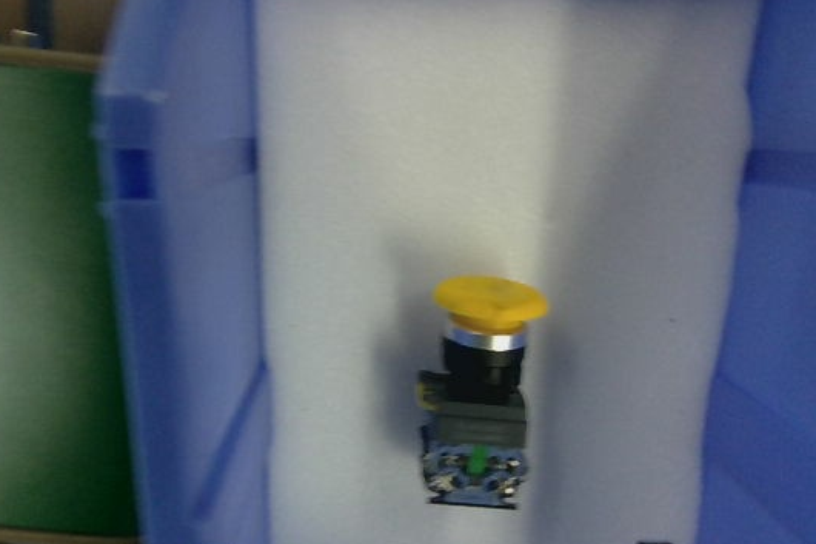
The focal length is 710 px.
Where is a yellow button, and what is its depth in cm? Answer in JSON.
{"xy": [485, 304], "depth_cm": 26.4}
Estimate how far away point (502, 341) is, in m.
0.263
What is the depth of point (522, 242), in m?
0.283
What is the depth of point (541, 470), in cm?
30.8
